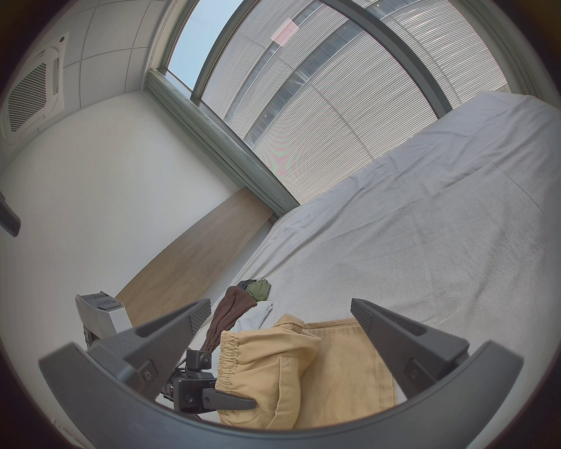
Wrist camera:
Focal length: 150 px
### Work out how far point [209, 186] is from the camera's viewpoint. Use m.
1.284

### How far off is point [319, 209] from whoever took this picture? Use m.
0.864

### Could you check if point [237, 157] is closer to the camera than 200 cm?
Yes.

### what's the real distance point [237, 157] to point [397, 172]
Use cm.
120.9

